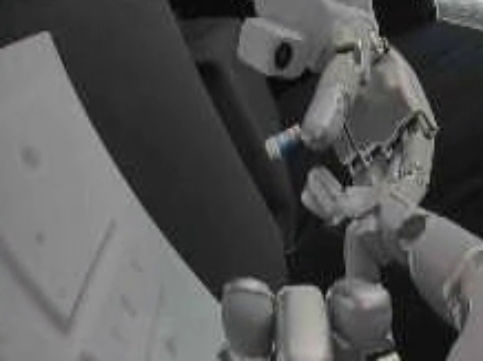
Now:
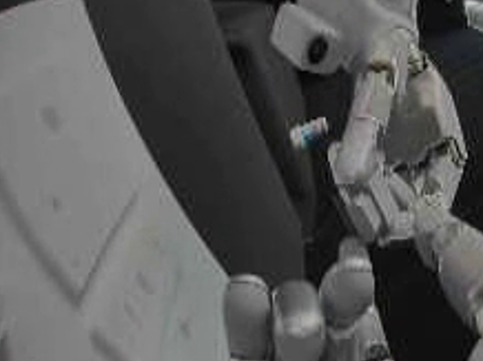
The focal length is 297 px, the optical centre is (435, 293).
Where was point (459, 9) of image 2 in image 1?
[428, 3]
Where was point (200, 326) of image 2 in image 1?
[185, 342]
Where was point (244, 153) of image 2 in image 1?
[219, 170]
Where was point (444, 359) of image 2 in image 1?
[432, 352]
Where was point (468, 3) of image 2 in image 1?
out of view
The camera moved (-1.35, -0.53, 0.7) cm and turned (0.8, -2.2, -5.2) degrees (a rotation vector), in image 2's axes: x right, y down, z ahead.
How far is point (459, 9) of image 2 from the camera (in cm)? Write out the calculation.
Same point in image 1: (428, 3)
Lens distortion: too large to triangulate
Depth ≈ 244.7 cm
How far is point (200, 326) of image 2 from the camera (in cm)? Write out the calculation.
Same point in image 1: (185, 342)
Lens distortion: too large to triangulate
Depth ≈ 22.0 cm
